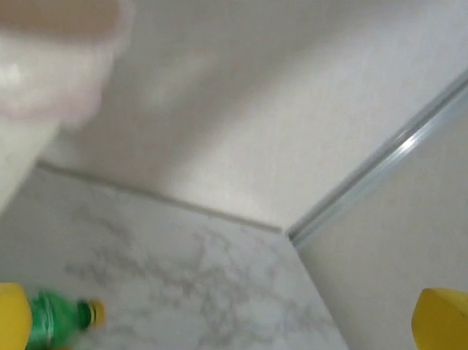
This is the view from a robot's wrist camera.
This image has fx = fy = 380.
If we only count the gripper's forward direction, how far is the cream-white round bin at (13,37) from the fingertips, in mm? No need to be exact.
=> Around 90 millimeters forward.
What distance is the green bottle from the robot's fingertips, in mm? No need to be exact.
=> About 304 millimeters.
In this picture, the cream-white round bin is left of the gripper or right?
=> Left, that's it.
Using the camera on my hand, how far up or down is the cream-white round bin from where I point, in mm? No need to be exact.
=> Jog 50 millimeters up.
